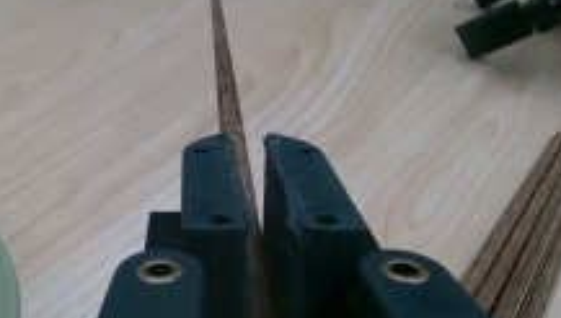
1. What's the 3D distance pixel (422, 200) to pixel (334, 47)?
14.3 cm
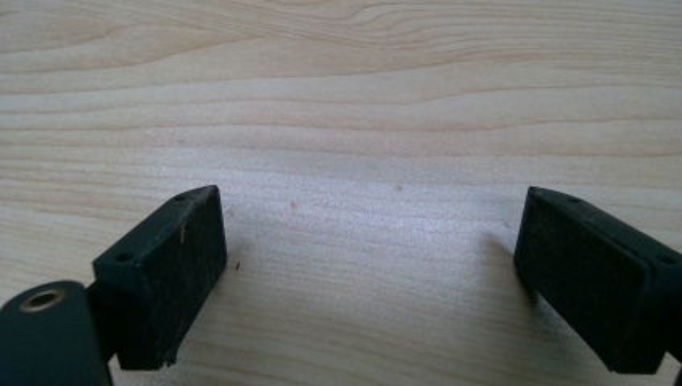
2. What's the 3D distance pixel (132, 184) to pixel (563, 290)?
12.1 cm
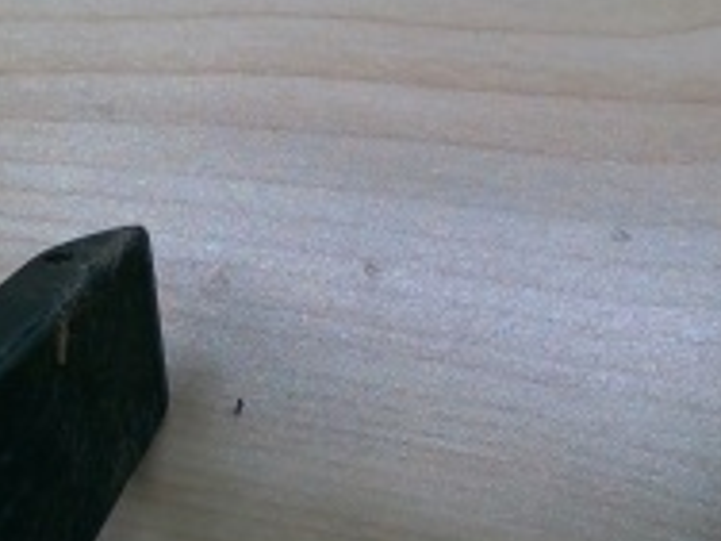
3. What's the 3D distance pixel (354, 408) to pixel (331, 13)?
6.2 cm
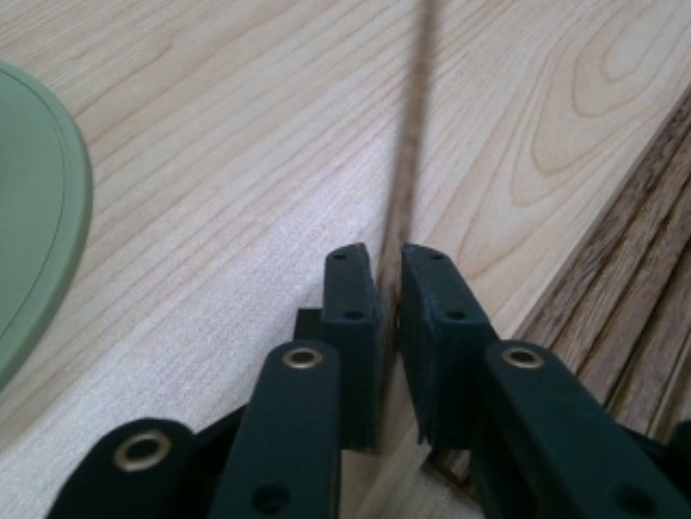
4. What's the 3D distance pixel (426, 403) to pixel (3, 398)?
9.2 cm
